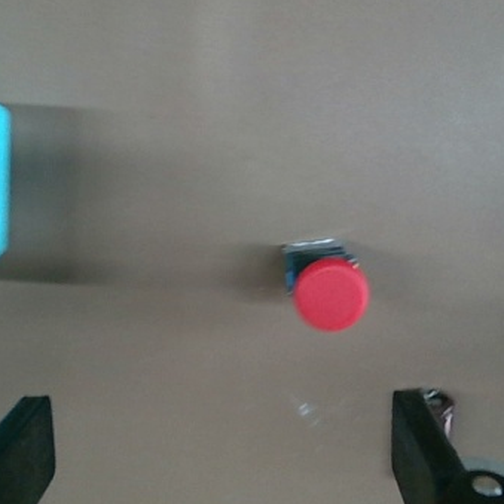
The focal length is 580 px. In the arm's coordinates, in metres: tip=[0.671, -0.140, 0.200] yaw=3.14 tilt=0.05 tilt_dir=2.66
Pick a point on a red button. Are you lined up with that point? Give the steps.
Red button: at (332, 290)
Spot straight below the gripper: (231, 251)
Offset right in the picture ≈ 0.052 m
Offset up in the picture ≈ -0.005 m
Picture right, in the arm's axes = (cos(yaw), sin(yaw)) = (cos(3.14), sin(3.14)) = (-1.000, 0.002)
Picture up, in the arm's axes = (-sin(yaw), cos(yaw)) = (-0.002, -1.000)
Move = offset right × picture right + offset up × picture up = 0.052 × (-1.000, 0.002) + (-0.005) × (-0.002, -1.000) = (-0.052, 0.005) m
Goal = tip + move = (0.671, -0.140) + (-0.052, 0.005) = (0.619, -0.135) m
Distance to move = √((-0.052)² + 0.005²) = 0.052 m
Lined up (within 0.02 m)? 0.052 ≥ 0.02, so no
